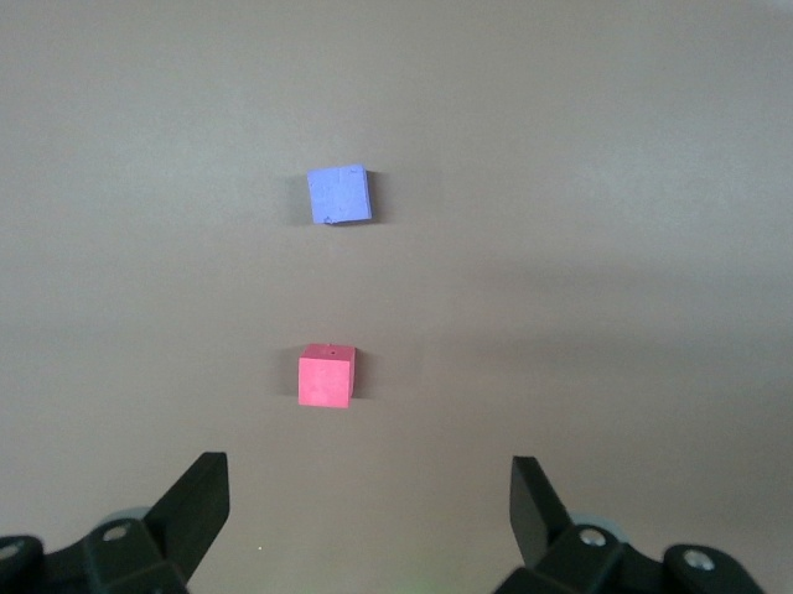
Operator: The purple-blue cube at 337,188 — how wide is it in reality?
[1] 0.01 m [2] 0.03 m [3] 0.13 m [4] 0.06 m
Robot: 4
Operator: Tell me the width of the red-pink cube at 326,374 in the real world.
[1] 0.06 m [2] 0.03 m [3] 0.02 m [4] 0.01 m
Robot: 1
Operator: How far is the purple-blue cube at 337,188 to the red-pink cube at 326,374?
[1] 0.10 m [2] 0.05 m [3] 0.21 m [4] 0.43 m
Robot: 3
